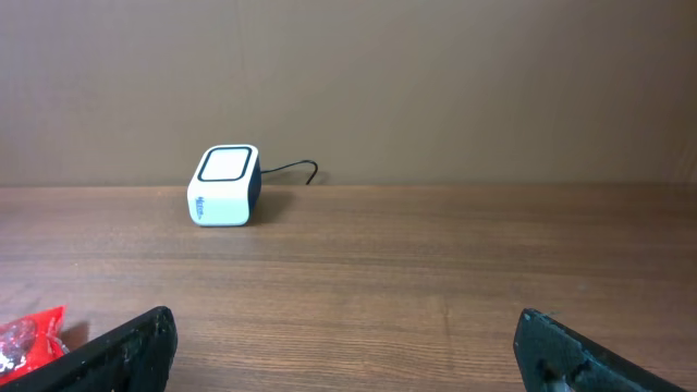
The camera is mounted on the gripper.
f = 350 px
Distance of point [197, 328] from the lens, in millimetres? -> 343 millimetres
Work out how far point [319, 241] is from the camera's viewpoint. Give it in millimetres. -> 477 millimetres
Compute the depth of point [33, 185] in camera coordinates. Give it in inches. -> 28.3 inches
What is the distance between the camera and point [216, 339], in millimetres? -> 331 millimetres
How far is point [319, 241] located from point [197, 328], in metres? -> 0.186 metres
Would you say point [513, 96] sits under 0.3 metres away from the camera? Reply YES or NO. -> NO
